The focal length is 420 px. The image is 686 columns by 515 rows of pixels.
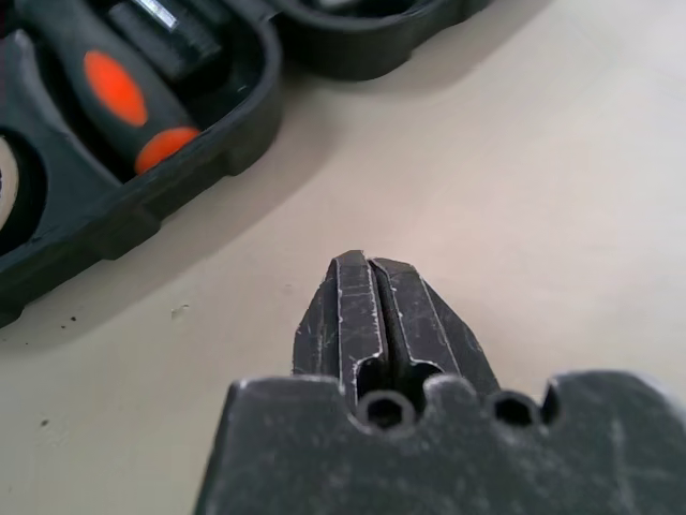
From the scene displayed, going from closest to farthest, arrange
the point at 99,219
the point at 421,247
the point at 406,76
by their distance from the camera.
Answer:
the point at 99,219
the point at 421,247
the point at 406,76

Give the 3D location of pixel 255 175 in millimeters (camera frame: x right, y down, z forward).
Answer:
(-27, -26, 139)

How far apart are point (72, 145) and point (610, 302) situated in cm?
15.7

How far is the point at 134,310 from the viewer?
122 millimetres

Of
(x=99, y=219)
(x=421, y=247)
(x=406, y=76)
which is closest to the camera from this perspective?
(x=99, y=219)

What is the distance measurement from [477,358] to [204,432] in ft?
0.26

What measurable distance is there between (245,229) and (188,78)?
55mm

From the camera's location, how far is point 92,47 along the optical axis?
131 millimetres

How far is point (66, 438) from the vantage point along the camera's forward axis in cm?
10.9

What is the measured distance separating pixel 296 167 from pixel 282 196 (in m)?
0.01

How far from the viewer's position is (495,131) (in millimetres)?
144

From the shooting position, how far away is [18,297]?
112 millimetres

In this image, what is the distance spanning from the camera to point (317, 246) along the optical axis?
0.422 ft

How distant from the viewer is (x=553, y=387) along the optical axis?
0.169ft

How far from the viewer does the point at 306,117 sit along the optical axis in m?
0.15

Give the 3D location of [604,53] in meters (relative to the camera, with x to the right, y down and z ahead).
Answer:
(0.098, -0.075, 0.157)

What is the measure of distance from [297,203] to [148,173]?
44 millimetres

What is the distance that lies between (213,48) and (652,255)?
150 millimetres

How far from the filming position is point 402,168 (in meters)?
0.14

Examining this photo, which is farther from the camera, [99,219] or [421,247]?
[421,247]

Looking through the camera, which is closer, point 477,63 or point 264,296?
point 264,296

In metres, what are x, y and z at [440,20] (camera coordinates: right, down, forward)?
(0.035, -0.082, 0.148)
